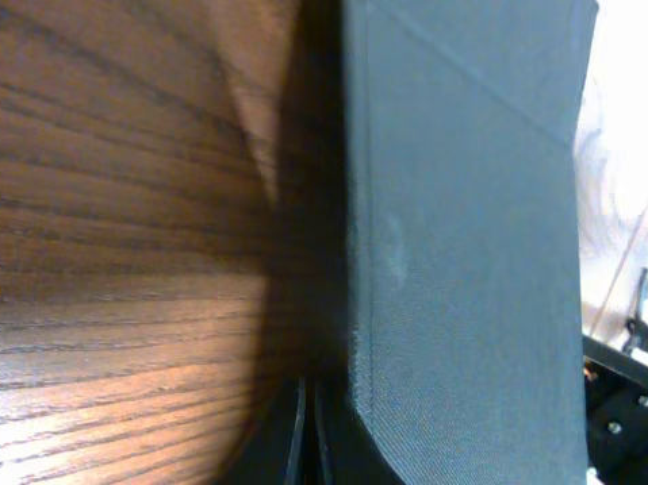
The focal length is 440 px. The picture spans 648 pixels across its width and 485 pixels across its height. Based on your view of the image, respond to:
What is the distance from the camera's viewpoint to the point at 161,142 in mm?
90

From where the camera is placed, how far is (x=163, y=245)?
99mm

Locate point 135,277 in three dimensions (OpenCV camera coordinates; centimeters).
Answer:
(-4.2, 0.8, 9.6)

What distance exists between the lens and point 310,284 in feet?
0.474

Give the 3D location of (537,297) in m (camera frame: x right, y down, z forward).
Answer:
(0.099, 0.026, 0.207)

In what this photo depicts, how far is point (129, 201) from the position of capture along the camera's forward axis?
89 millimetres

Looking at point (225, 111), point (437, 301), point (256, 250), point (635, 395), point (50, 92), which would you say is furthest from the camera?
point (635, 395)

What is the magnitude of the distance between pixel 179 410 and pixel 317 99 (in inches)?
3.68

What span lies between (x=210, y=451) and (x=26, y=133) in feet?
0.346

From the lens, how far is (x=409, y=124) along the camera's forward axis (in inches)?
5.34

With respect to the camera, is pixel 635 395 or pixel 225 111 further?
pixel 635 395

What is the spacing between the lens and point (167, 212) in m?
0.097

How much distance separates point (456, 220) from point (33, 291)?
0.127 metres

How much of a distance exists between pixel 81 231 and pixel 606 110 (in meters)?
0.386

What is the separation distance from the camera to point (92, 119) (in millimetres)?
79

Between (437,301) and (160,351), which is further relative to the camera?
(437,301)

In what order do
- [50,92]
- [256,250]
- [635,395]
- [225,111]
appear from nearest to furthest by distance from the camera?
[50,92] → [225,111] → [256,250] → [635,395]

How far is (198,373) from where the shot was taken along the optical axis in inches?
4.72

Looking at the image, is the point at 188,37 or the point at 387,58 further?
the point at 387,58

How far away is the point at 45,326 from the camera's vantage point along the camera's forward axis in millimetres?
84

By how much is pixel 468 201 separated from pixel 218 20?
0.354ft

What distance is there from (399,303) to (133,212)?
7.9cm

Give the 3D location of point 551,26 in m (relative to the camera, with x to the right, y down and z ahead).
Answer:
(0.108, -0.103, 0.211)
